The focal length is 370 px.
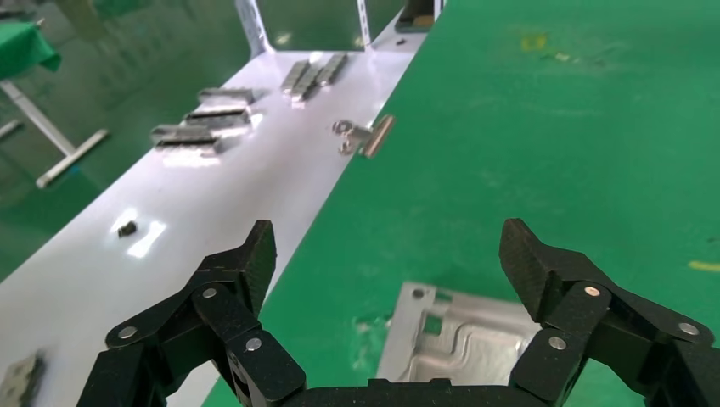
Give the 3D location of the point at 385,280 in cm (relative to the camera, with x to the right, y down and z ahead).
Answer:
(1.9, 5.5, 27.9)

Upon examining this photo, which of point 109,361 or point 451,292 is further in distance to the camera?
point 451,292

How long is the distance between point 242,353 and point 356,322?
7.25 inches

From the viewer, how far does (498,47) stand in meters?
0.46

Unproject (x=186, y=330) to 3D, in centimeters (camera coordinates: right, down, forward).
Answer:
(-4.8, 3.3, 10.0)

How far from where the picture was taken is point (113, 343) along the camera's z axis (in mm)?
90

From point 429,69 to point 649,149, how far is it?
9.89 inches

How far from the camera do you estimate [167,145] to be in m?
0.63

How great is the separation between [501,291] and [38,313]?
1.790ft

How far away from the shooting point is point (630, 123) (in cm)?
33.5

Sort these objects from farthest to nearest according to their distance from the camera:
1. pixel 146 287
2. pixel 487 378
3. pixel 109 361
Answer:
pixel 146 287 > pixel 487 378 > pixel 109 361

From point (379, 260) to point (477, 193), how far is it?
0.10 metres

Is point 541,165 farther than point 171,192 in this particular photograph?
No

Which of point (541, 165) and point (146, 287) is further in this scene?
point (146, 287)

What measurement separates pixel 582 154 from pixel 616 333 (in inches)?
10.58

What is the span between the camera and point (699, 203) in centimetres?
26.9

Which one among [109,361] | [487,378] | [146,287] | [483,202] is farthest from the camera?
[146,287]

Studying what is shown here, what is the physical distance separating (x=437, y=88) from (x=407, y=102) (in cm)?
4.0

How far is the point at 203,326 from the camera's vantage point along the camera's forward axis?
10.2 centimetres

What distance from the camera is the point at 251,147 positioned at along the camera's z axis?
1.957ft

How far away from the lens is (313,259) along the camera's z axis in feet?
1.00

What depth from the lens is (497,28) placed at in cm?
49.4

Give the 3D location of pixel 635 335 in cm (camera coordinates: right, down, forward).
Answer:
(7.2, 3.3, 9.5)
